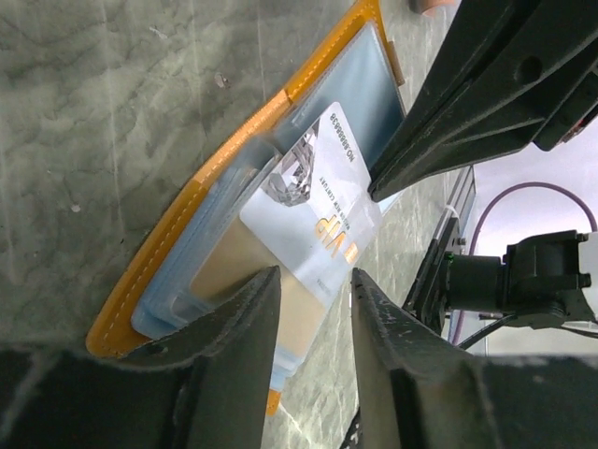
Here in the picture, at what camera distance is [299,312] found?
0.570 feet

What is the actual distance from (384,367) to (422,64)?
40.2cm

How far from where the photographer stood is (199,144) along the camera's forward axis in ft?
0.497

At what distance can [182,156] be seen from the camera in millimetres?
145

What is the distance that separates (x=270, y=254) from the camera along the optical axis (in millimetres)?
147

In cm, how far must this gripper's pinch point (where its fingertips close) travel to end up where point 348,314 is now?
12.1

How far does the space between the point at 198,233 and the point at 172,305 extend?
23mm

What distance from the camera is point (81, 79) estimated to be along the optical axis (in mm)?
115

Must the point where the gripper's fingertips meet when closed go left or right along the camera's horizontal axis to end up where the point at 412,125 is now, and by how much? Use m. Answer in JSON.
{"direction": "right", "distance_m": 0.040}

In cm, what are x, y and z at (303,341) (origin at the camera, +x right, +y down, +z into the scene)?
(0.2, 5.3, 18.3)

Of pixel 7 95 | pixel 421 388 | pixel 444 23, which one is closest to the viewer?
pixel 421 388

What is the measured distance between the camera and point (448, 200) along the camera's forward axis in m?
0.517

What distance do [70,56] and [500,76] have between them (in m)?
0.133

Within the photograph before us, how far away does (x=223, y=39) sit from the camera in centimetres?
16.2

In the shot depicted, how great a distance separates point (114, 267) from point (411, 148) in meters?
0.116

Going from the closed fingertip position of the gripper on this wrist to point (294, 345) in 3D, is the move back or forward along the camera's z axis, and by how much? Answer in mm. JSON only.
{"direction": "forward", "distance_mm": 28}

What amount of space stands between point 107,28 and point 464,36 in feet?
0.385

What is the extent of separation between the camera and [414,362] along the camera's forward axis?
0.216 feet

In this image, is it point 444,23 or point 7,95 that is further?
point 444,23

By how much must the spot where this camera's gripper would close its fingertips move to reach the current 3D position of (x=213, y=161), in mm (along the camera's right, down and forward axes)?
(-38, -42, 3)

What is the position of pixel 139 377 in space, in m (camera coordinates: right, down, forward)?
(-0.017, 0.016, 0.043)

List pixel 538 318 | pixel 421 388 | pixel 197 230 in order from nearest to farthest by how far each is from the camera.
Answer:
pixel 421 388 → pixel 197 230 → pixel 538 318

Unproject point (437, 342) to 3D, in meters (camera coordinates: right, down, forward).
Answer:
(0.028, 0.024, 0.079)

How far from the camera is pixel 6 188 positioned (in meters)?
0.101

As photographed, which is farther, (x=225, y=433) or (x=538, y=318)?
(x=538, y=318)

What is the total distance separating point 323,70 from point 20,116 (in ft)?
0.304

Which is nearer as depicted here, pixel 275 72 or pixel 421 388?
pixel 421 388
